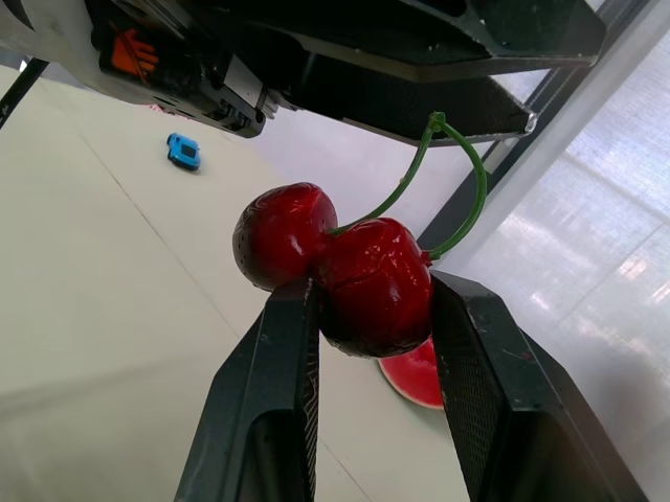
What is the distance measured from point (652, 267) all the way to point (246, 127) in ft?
2.471

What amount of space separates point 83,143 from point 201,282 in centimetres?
24.1

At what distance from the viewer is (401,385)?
1.414ft

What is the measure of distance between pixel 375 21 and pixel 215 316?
342 millimetres

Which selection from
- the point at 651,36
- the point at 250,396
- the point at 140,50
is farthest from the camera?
the point at 651,36

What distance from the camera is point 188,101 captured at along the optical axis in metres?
0.094

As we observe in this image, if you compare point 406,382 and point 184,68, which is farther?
point 406,382

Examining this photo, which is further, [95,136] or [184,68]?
[95,136]

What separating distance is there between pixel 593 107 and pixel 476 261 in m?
0.328

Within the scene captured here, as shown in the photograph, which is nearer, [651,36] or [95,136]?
[95,136]

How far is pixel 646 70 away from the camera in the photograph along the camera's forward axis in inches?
25.68

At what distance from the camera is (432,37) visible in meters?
0.062

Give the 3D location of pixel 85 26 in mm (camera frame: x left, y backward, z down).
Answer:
(54, -88, -49)

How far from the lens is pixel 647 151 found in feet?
2.143

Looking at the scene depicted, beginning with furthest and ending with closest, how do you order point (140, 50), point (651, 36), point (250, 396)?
1. point (651, 36)
2. point (140, 50)
3. point (250, 396)

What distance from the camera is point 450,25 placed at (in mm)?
61

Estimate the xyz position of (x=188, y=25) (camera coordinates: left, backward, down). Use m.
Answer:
(0.030, -0.082, -0.046)

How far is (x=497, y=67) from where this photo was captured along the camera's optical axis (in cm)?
6.5

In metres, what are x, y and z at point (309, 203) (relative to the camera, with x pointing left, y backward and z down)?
(0.007, -0.102, -0.013)

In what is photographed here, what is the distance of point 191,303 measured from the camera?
36.8 centimetres

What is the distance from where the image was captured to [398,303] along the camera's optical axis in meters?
0.084

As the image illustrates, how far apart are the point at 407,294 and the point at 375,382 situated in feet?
1.222

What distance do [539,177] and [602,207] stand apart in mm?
113
